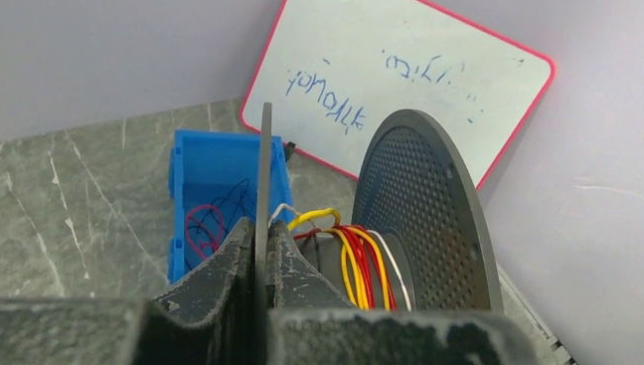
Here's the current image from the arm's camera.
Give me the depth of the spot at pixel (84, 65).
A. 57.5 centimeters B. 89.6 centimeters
A
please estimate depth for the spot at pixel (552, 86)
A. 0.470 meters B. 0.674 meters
B
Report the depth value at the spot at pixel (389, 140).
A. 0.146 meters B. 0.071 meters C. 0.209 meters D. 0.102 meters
C
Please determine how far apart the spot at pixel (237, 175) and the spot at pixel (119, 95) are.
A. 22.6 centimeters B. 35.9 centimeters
A
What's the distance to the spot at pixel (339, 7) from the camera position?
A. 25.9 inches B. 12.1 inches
A
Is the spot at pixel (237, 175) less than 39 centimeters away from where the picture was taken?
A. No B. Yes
A
